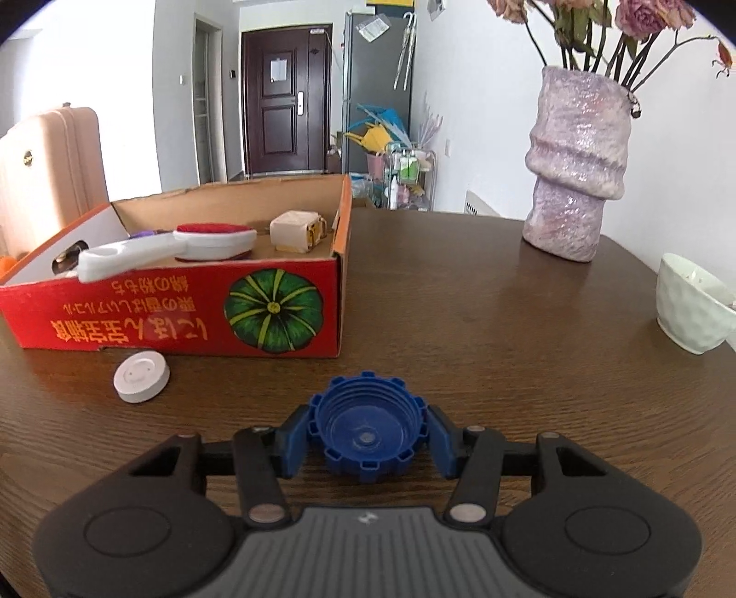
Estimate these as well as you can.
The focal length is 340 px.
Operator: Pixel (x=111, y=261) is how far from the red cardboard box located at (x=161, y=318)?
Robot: 0.058 meters.
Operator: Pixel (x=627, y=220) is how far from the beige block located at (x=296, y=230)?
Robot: 0.561 meters.
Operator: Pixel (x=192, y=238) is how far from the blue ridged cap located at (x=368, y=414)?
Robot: 0.189 meters.
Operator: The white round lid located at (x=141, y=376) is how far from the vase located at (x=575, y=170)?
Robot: 0.451 meters.
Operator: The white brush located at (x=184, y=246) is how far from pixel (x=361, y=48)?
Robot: 2.858 meters.
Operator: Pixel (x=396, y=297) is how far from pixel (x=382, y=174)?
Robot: 2.184 meters.
